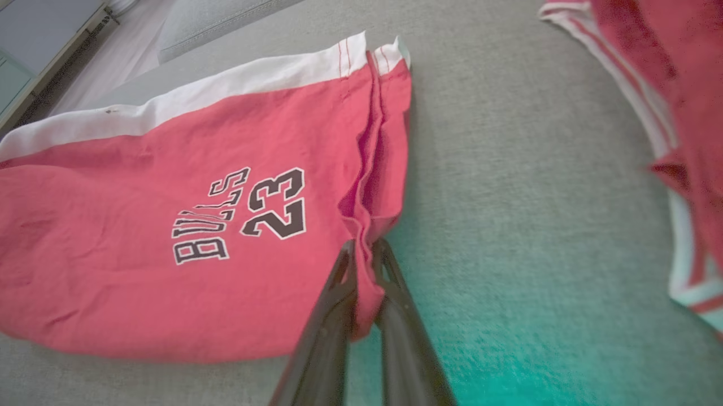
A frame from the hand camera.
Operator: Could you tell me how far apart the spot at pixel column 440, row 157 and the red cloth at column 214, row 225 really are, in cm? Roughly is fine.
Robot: roughly 11cm
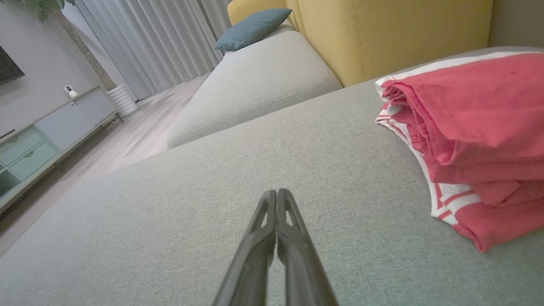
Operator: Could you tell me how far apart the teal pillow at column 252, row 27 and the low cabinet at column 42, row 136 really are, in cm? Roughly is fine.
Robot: roughly 206cm
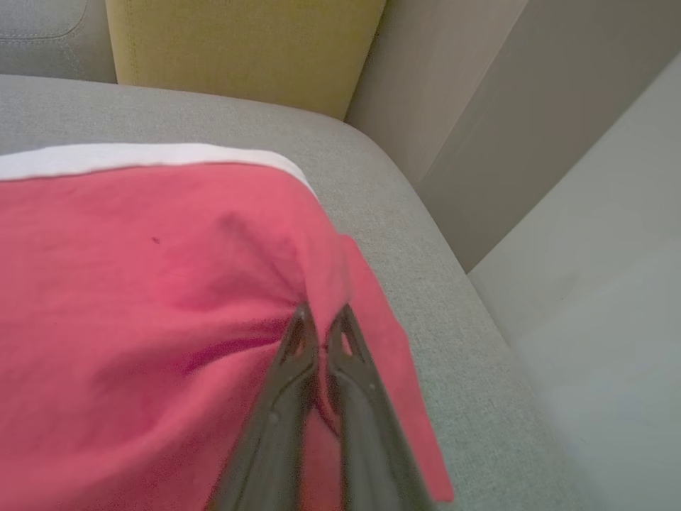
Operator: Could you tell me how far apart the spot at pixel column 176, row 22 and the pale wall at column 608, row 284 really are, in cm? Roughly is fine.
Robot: roughly 59cm
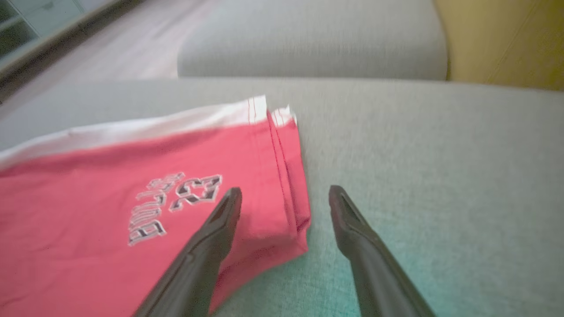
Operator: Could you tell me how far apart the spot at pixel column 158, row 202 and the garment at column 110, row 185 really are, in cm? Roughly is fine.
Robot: roughly 6cm
